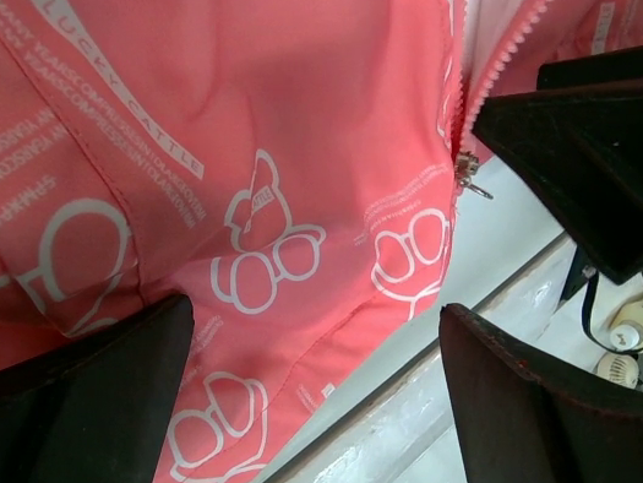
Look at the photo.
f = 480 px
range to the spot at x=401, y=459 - 14.0 inches.
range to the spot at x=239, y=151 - 4.8 inches.
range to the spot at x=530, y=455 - 3.1 inches.
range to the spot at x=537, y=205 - 11.7 inches.
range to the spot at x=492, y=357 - 3.8 inches.
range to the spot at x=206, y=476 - 6.3 inches.
